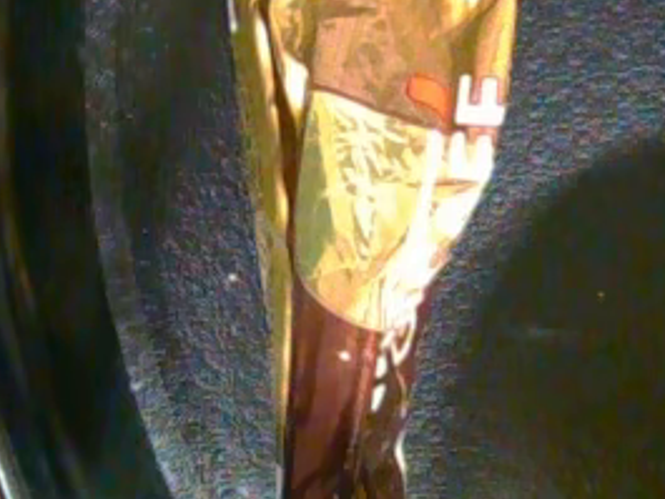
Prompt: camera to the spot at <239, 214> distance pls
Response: The spot at <239, 214> is at a depth of 121 millimeters.

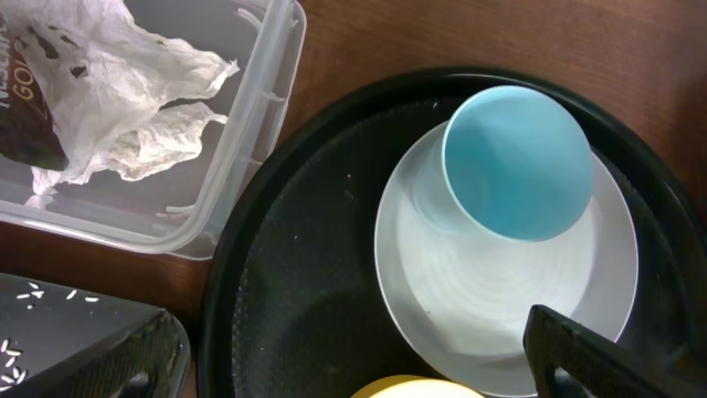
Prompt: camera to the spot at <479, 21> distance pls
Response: The spot at <479, 21> is at a depth of 290 millimeters.

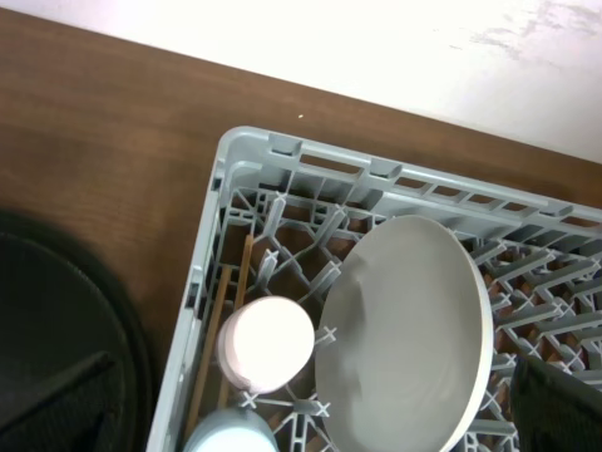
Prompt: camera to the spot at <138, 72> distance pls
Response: The spot at <138, 72> is at a depth of 488 millimeters.

